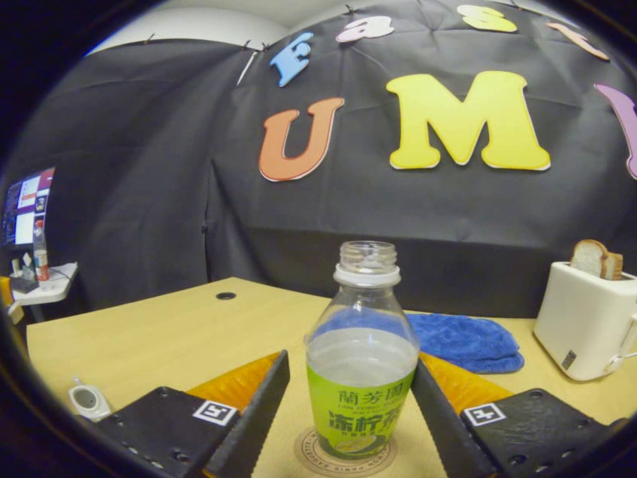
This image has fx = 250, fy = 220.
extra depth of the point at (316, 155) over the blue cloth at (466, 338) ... 12.8 in
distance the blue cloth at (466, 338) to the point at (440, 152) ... 16.6 in
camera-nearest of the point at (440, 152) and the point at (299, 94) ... the point at (440, 152)
